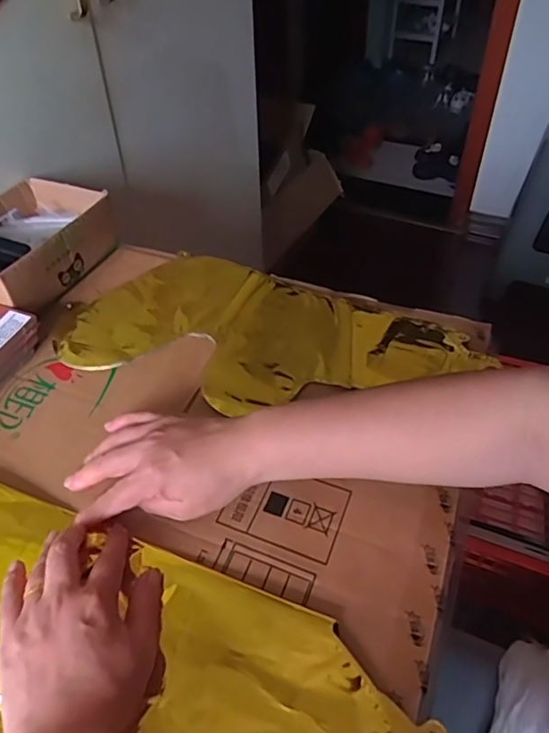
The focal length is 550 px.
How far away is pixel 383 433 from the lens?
15.49 inches

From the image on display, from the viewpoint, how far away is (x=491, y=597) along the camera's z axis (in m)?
0.777

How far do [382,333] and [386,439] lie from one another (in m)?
0.211

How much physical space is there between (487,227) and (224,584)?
2.313 m

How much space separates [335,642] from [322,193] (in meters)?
2.013

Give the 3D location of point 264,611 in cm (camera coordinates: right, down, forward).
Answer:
(-0.7, 16.6, 38.7)

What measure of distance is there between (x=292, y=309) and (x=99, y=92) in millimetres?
470

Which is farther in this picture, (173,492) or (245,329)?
(245,329)

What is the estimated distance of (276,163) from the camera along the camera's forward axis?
6.312ft

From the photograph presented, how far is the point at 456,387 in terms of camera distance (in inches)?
15.16

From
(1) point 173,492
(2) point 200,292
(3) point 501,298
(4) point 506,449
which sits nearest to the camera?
(4) point 506,449

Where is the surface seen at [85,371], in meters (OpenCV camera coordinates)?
(-0.191, 0.004, 0.557)

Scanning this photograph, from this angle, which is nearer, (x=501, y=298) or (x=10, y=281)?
(x=10, y=281)

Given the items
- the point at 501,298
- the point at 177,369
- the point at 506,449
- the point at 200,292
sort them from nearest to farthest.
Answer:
the point at 506,449 < the point at 177,369 < the point at 200,292 < the point at 501,298

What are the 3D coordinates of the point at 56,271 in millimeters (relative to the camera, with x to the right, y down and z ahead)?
(-248, -109, 623)

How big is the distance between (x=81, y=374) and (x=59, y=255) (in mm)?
157

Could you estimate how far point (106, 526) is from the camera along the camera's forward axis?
0.434 meters

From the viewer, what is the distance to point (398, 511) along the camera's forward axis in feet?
1.470

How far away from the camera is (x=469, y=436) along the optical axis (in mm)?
375

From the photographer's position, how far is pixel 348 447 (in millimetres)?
402

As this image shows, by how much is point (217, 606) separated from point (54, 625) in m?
0.106

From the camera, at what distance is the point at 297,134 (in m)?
1.912

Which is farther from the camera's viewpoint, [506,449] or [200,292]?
[200,292]
